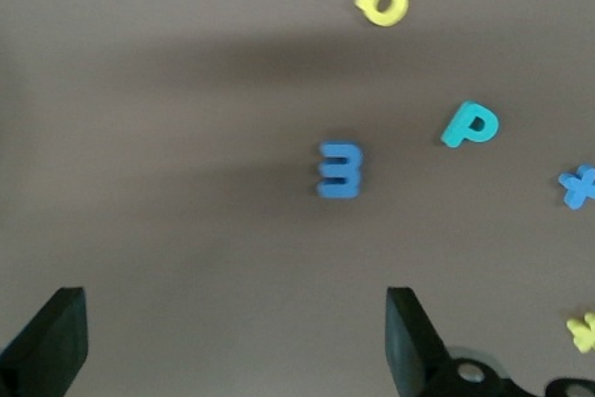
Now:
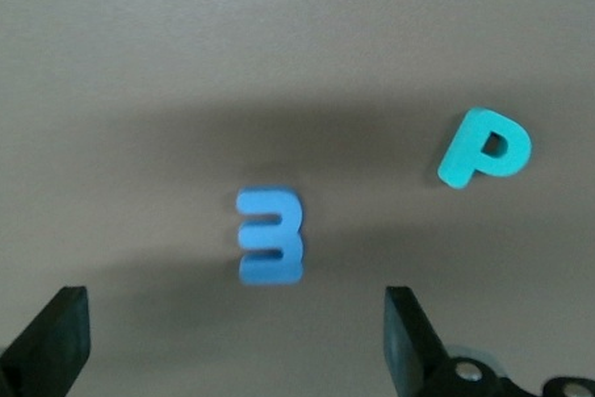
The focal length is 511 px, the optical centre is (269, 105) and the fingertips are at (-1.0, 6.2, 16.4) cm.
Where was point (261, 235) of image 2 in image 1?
[334, 169]
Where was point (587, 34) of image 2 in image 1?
[539, 62]
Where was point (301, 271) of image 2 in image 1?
[357, 191]
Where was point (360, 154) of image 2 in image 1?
[398, 124]
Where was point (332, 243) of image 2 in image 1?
[377, 176]
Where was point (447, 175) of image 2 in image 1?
[447, 140]
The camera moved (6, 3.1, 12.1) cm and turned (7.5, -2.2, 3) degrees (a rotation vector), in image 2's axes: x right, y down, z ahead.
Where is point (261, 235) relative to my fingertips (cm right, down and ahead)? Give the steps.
Match in image 1: (334, 169)
Lens distortion: small
With the camera's turn undone = (334, 169) rotated by (-7.5, 2.2, -3) degrees = (361, 235)
Disparity in x = 361 - 261 = 100 px
Pixels from centre = 361 - 269 = 92 px
Depth = (focal length · move right - pixels from centre · move ahead) / disparity = (511 · 6 - 92 · 12.1) / 100 = (3066 - 1113.2) / 100 = 1952.8 / 100 = 19.5 cm
Right of the camera = (x - centre x) · depth / focal length = (261 - 269) · 19.5 / 511 = -0.3 cm
Down from the camera = (y - centre y) · depth / focal length = (235 - 105) · 19.5 / 511 = 5.0 cm
From the fingertips = (right, down, depth) - fingertips = (-0.3, 5.0, 19.5) - (-1.0, 6.2, 16.4) = (0.7, -1.2, 3.1) cm
If I closed now, would that point be between the fingertips? no
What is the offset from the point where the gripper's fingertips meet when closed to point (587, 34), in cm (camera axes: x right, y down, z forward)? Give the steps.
Match in image 1: (539, 62)
Lens distortion: small
With the camera's turn undone = (539, 62) rotated by (-7.5, 2.2, -3) degrees = (562, 114)
Disparity in y = 114 - 34 = 80 px
Pixels from centre = 114 - 105 = 9 px
Depth = (focal length · move down - pixels from centre · move ahead) / disparity = (511 · 3.1 - 9 · 12.1) / 80 = (1584.1 - 108.9) / 80 = 1475.2 / 80 = 18.4 cm
Right of the camera ≈ 11.6 cm
Down from the camera ≈ -2.6 cm
From the fingertips = (right, down, depth) - fingertips = (11.6, -2.6, 18.4) - (-1.0, 6.2, 16.4) = (12.6, -8.8, 2.0) cm
If I closed now, would that point be between the fingertips? no
